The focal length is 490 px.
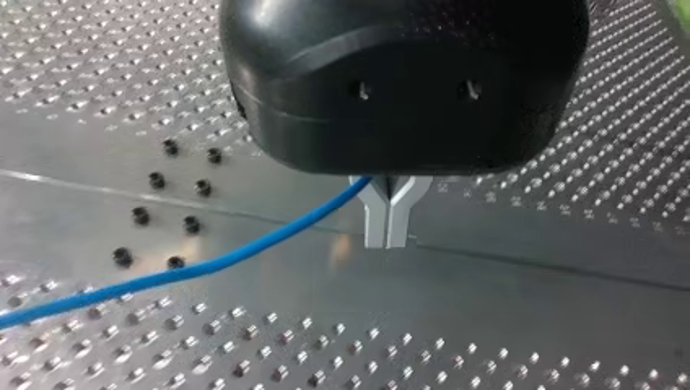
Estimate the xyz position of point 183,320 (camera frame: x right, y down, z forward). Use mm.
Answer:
(-91, 60, 271)

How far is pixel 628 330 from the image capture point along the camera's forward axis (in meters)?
0.33

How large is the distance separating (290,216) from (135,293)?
0.342 feet

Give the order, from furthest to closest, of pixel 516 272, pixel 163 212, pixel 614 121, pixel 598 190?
pixel 614 121
pixel 598 190
pixel 516 272
pixel 163 212

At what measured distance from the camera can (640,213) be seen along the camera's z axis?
400 mm

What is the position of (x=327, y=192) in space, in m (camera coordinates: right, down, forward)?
(-0.016, -0.013, 0.348)

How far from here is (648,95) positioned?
516 millimetres

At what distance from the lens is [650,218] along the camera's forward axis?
39.9 cm

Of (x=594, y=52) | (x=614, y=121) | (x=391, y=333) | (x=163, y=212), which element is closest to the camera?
(x=391, y=333)

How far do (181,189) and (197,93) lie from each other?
3.85 inches

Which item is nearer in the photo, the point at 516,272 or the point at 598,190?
the point at 516,272

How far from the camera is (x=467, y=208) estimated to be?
36.6 cm

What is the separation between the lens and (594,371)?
302 millimetres

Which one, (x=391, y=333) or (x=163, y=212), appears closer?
(x=391, y=333)

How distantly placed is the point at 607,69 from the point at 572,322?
335 mm

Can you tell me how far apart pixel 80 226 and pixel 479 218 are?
0.862 feet

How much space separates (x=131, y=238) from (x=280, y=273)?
0.09 m

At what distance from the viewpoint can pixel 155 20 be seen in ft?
1.42

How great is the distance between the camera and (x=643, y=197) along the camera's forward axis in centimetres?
41.3

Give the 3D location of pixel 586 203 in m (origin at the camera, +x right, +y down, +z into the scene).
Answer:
(0.188, -0.005, 0.395)

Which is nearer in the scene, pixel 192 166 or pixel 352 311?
pixel 352 311

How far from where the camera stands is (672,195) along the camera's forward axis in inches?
16.61

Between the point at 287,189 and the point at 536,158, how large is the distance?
215 mm
